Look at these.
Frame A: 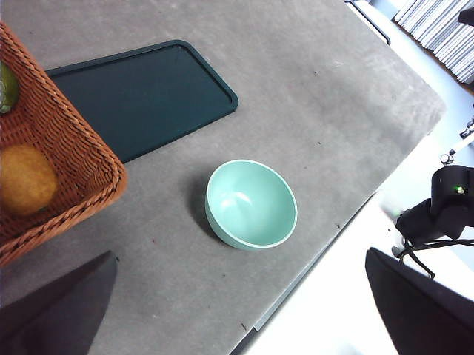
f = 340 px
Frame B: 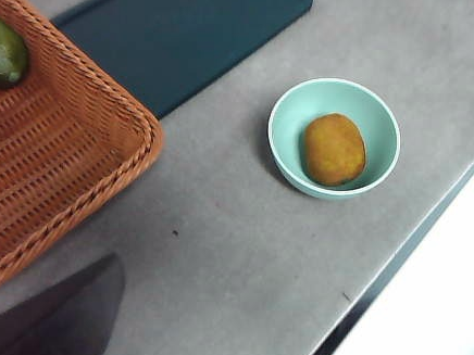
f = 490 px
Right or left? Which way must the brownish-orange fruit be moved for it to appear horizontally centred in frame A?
Right.

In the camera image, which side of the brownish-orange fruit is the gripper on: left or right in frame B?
Left.

